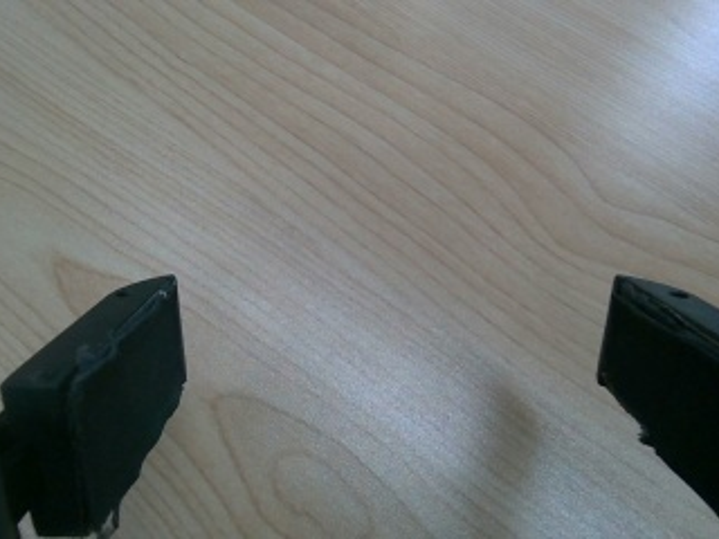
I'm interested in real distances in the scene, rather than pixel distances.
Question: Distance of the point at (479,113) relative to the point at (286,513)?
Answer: Roughly 13.5 cm

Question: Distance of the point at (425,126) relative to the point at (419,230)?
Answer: Roughly 4.1 cm

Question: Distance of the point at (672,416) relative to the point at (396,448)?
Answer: Roughly 5.6 cm

